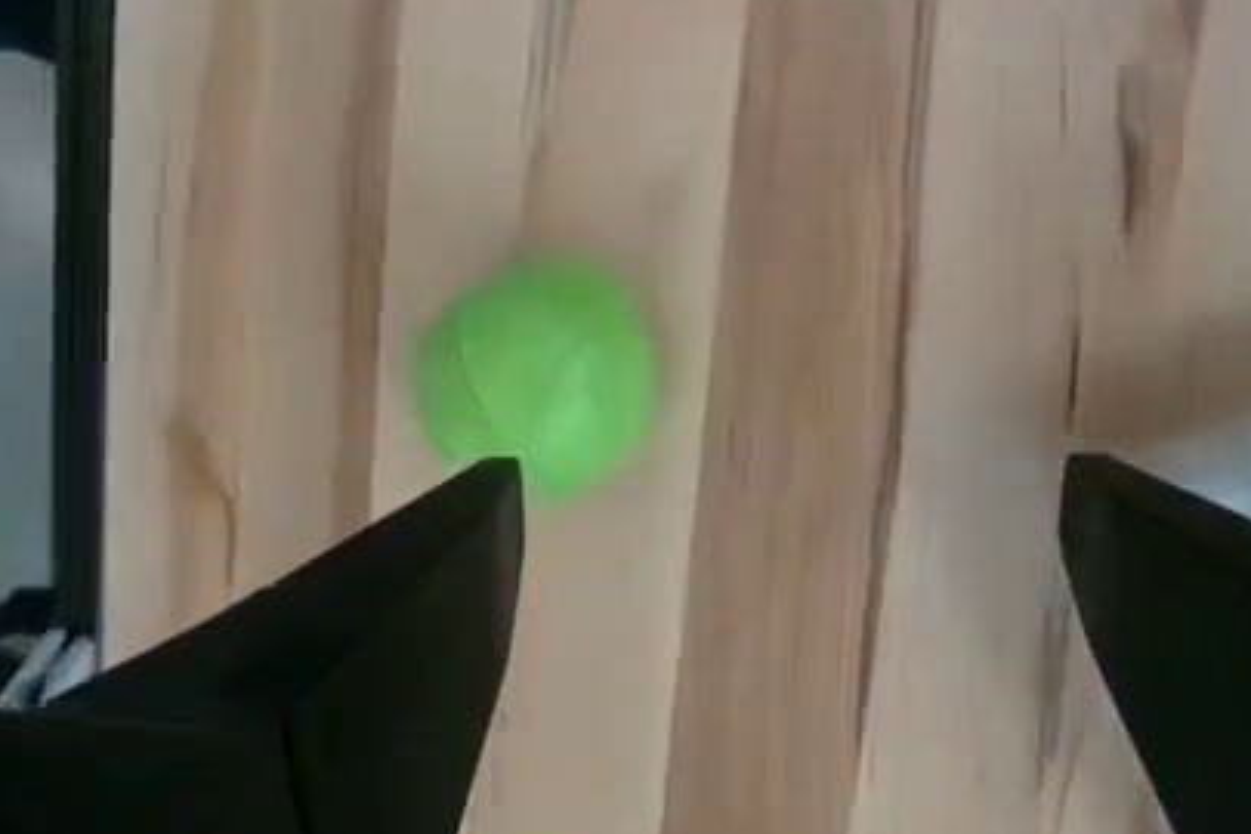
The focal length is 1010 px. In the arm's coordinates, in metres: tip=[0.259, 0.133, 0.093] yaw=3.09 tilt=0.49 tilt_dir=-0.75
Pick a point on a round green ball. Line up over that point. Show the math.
Round green ball: pixel (535, 359)
Where the gripper would land: (952, 391)
Error right in the picture ≈ -0.072 m
Error up in the picture ≈ 0.007 m
Picture right, in the arm's axes = (cos(yaw), sin(yaw)) = (cos(3.09), sin(3.09)) = (-0.999, 0.052)
Picture up, in the arm's axes = (-sin(yaw), cos(yaw)) = (-0.052, -0.999)
Move = error right * picture right + error up * picture up = -0.072 * (-0.999, 0.052) + 0.007 * (-0.052, -0.999) = (0.072, -0.011) m
Goal = tip + move = (0.259, 0.133) + (0.072, -0.011) = (0.331, 0.122) m
Length of the move = sqrt(0.072^2 + (-0.011)^2) = 0.073 m
Already lined up (within 0.02 m)? 0.073 >= 0.02, so no
